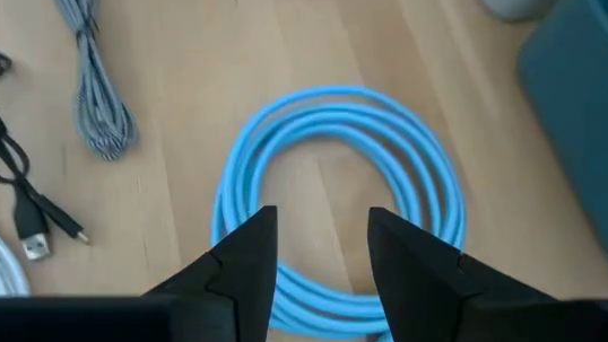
Q1. Give the 3D distance separating the spot at pixel <249, 250> and the spot at pixel <31, 80>.
A1. ~237 mm

Q2. Which is the far one, the spot at pixel <249, 250> or the spot at pixel <31, 80>?
A2. The spot at pixel <31, 80>

Q3. Now find how far the spot at pixel <67, 260> is from the spot at pixel <327, 5>.
A3. ~241 mm

Q4. Is the separation between the spot at pixel <269, 244> and the camera under 200 mm?
A4. Yep

Q5. Who's farther from the camera here, the spot at pixel <327, 5> or the spot at pixel <67, 260>?
A5. The spot at pixel <327, 5>

Q6. Quick one: depth of the spot at pixel <294, 130>?
A6. ~228 mm

Q7. Give the depth of the spot at pixel <92, 80> relative to the camera.
A7. ~219 mm

